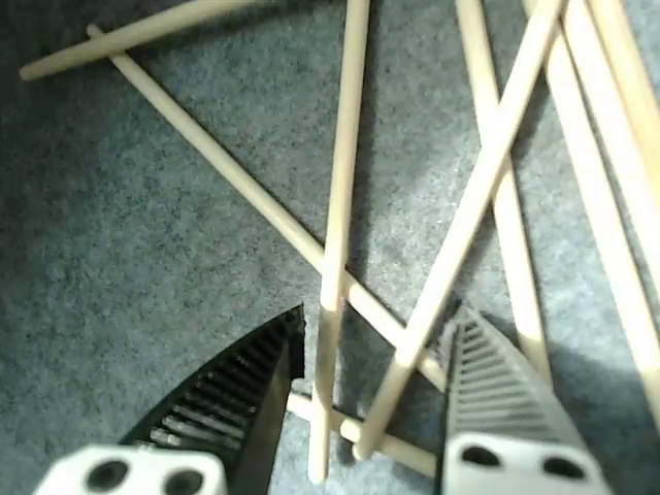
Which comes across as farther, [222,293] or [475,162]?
[222,293]

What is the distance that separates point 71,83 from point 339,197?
0.274 feet

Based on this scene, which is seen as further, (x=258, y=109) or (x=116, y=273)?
(x=116, y=273)

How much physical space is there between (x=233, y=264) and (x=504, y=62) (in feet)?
0.258

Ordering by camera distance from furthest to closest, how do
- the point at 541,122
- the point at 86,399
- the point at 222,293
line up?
the point at 86,399 > the point at 222,293 > the point at 541,122

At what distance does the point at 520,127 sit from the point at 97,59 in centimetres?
10.7

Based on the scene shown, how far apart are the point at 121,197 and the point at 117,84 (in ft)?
0.098

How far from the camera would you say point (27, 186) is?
0.139 metres

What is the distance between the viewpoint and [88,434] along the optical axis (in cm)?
14.9

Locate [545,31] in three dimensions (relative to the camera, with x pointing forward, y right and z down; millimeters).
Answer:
(87, 40, -40)

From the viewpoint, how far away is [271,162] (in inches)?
4.46

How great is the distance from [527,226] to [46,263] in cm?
13.5

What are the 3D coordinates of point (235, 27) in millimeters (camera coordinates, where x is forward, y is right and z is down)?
(110, -22, -52)

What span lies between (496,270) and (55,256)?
12.5 centimetres

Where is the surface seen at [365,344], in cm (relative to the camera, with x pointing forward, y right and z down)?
(11.5, 0.9, 2.4)

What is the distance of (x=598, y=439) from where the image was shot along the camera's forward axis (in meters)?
0.101

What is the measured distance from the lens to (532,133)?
3.74 inches

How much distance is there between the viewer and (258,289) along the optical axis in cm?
12.1

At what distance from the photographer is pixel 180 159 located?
12.2 centimetres

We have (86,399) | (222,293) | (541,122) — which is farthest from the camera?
(86,399)

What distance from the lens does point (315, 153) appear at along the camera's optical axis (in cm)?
11.0

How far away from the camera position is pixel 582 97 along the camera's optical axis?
92mm

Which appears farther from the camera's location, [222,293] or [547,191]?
[222,293]
